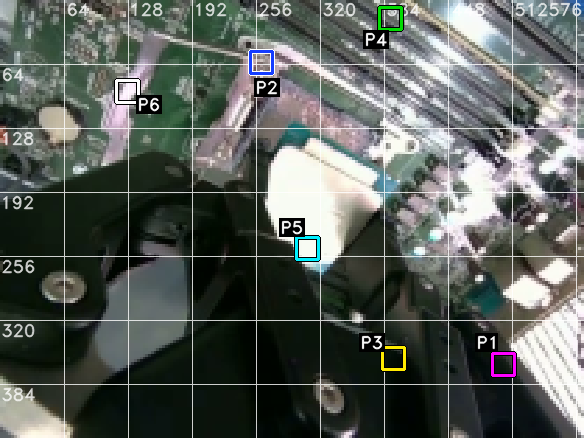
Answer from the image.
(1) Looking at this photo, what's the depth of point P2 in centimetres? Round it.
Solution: 18
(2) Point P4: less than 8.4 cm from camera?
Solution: no
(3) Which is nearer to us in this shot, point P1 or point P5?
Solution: point P1
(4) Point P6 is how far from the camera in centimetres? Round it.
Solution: 14
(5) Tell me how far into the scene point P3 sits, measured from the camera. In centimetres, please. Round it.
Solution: 9
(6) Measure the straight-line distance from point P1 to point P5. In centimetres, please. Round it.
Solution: 8
